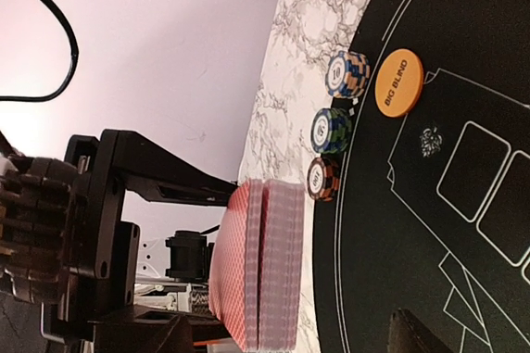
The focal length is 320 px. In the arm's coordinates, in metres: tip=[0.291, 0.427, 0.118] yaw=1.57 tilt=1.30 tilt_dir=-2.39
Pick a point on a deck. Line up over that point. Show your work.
Deck: pixel (264, 266)
Spot straight below the gripper: (483, 296)
Gap right in the picture ≈ -0.008 m
Gap up in the picture ≈ 0.022 m
Picture right, in the arm's axes = (cos(yaw), sin(yaw)) = (cos(1.57), sin(1.57)) = (0.001, 1.000)
Picture up, in the arm's axes = (-sin(yaw), cos(yaw)) = (-1.000, 0.001)
Move = gap right × picture right + gap up × picture up = -0.008 × (0.001, 1.000) + 0.022 × (-1.000, 0.001) = (-0.022, -0.008) m
Target = tip + move = (0.291, 0.427) + (-0.022, -0.008) = (0.269, 0.419) m
Length of the move = √((-0.022)² + (-0.008)²) = 0.023 m
Already lined up (within 0.02 m)? 0.023 ≥ 0.02, so no
